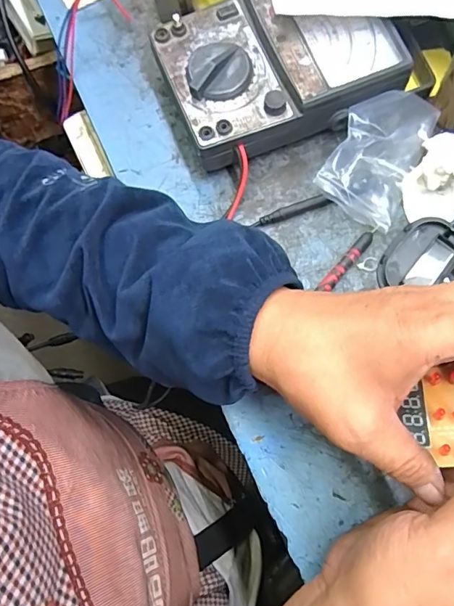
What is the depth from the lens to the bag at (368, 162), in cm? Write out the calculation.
Opposite edges: (412, 92), (355, 221)
Physical span across the line of sight ≈ 10.4 cm
Span in the image = √((412 - 355)² + (221 - 92)²) = 141 px
Focal length ≈ 450 px
Depth = focal length × physical span / span in the image = 450 × 10.4 / 141 = 33.2 cm
